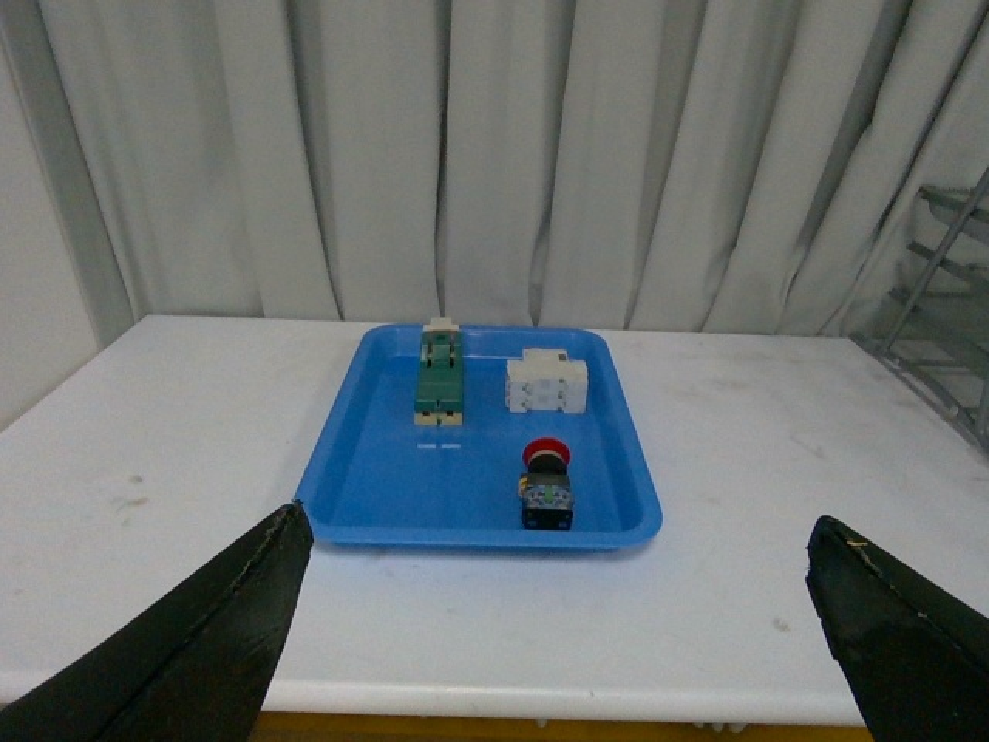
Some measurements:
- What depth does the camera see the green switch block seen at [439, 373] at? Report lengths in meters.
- 0.585 meters.
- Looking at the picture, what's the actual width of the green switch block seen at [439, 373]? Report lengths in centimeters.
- 4.1 centimeters.
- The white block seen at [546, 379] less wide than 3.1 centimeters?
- No.
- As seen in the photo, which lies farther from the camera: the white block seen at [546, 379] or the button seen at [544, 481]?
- The white block.
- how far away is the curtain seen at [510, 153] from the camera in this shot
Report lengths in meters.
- 0.623 meters.
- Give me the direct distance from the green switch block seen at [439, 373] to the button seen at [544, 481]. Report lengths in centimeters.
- 17.7 centimeters.
